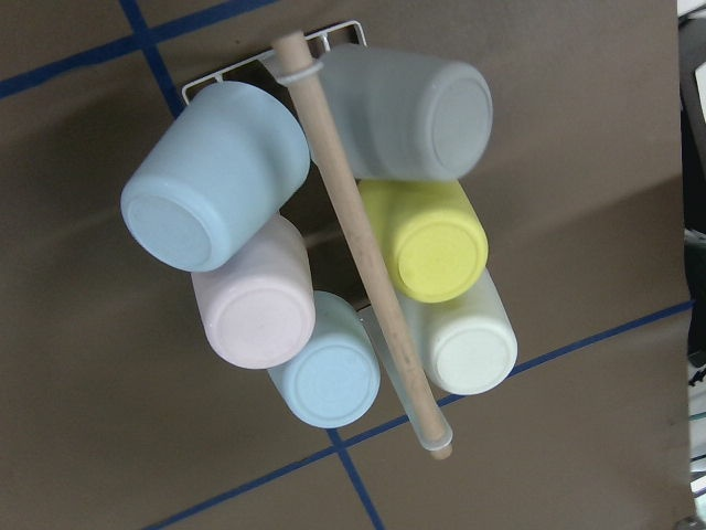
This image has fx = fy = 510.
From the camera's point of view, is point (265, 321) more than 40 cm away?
nope
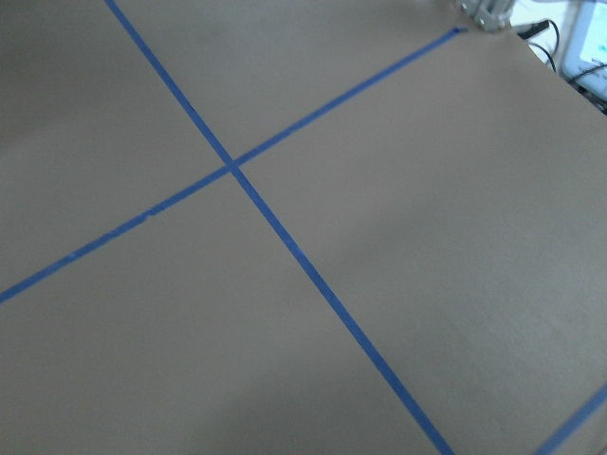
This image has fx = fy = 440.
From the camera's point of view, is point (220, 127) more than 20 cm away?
yep
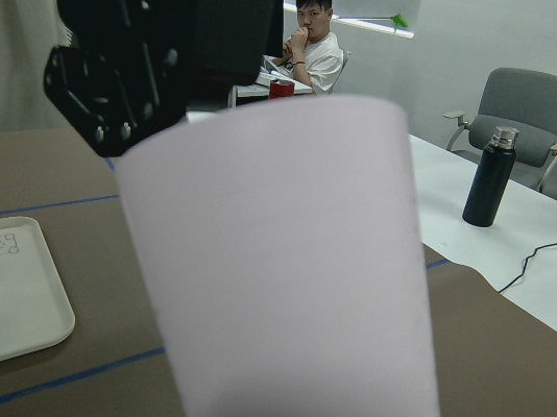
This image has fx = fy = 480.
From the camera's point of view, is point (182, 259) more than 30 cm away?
nope
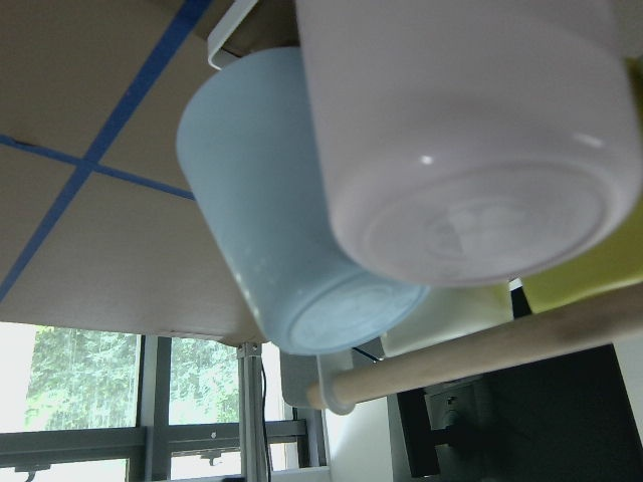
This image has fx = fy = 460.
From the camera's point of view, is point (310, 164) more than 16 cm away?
nope
